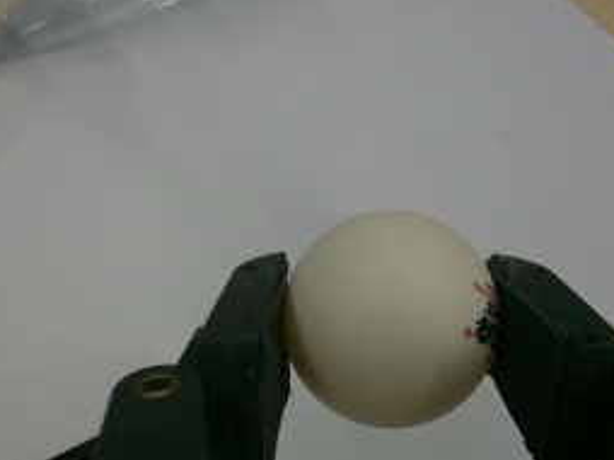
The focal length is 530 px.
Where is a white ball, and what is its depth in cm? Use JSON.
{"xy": [390, 296], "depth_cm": 8.4}
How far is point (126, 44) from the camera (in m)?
0.282
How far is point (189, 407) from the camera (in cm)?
6.5
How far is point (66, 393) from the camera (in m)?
0.198
